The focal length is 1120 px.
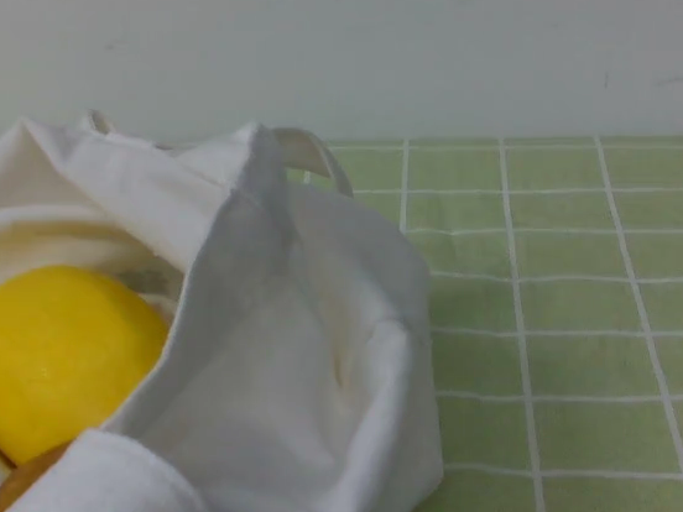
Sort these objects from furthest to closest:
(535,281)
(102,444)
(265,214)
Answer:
(535,281), (265,214), (102,444)

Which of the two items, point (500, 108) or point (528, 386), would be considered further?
point (500, 108)

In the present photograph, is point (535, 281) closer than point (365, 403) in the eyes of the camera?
No

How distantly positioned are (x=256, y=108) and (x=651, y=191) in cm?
20.0

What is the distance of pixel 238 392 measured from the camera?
0.271 meters

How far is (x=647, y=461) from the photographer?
36.4 cm

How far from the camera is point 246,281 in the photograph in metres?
0.276

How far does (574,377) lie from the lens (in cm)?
40.4

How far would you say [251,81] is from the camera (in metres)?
0.570

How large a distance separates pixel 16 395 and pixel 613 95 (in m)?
0.349

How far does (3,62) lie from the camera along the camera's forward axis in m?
0.577

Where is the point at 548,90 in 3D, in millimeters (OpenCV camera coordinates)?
(102, -81, 558)

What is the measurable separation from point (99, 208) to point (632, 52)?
298 millimetres

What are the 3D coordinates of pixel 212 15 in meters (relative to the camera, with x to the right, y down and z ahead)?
(-0.062, -0.115, 0.550)

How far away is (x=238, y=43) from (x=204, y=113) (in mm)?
44

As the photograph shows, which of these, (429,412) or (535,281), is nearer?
(429,412)

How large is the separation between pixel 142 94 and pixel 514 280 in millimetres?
228

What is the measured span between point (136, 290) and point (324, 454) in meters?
0.127

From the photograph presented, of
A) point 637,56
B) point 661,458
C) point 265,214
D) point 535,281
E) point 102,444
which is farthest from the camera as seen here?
point 637,56

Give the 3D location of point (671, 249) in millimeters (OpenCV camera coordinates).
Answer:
(140, -3, 477)

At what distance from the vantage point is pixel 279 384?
278 mm

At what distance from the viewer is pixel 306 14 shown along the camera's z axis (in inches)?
21.47

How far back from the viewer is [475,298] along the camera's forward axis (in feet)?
1.479
